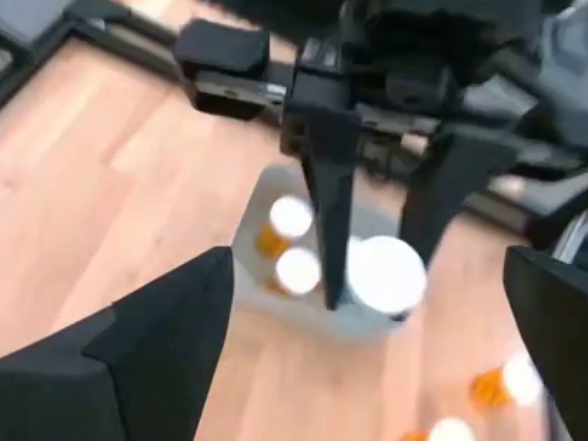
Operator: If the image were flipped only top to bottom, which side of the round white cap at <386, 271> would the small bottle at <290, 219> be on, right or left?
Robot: left
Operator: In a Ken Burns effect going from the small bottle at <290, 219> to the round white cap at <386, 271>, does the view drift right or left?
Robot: right
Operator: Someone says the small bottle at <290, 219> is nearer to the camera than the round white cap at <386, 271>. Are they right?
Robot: no
